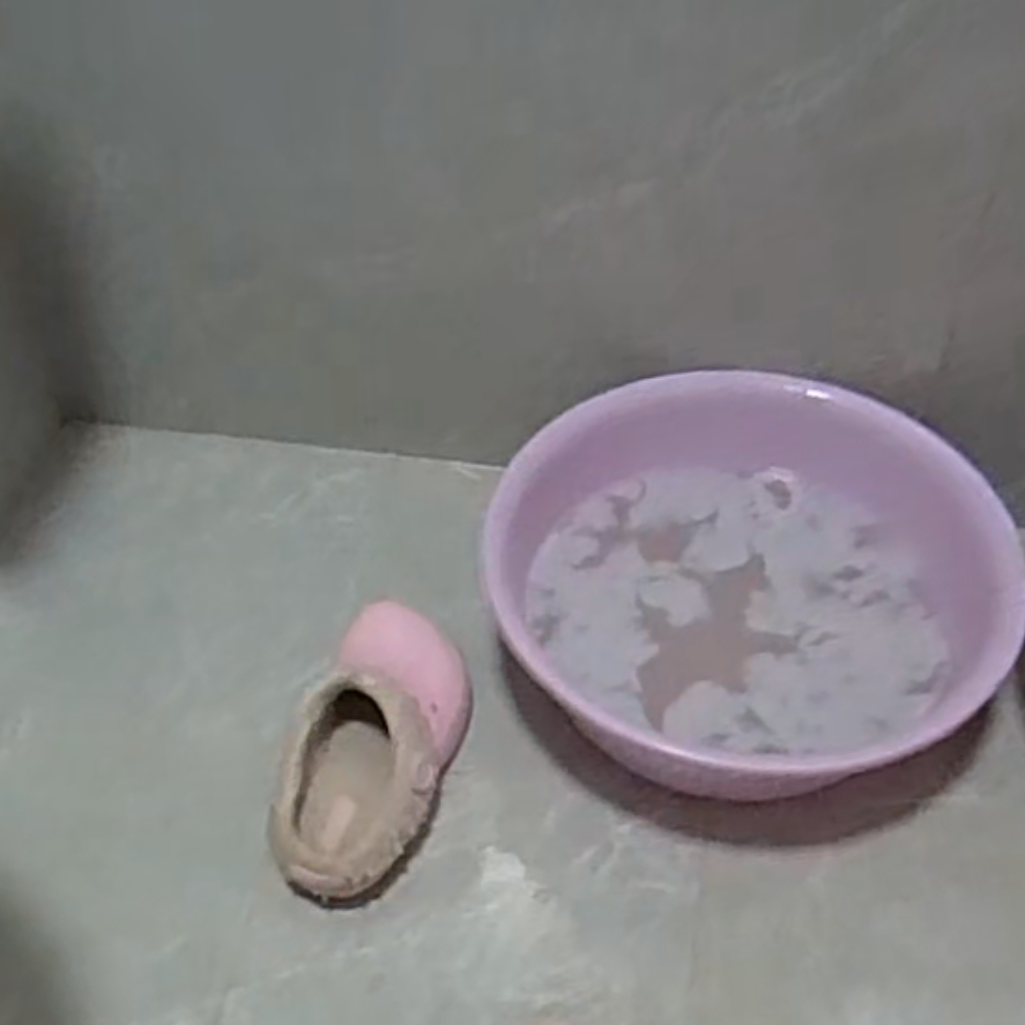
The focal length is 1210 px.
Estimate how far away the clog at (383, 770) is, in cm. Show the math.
Edges: (426, 617), (311, 900)
Physical span ≈ 21.6 cm
Span in pixels = √((426 − 311)² + (900 − 617)²) = 305 px
Distance from the camera = focal length × physical span ÷ span in pixels = 1210 × 21.6 ÷ 305 = 85.7 cm
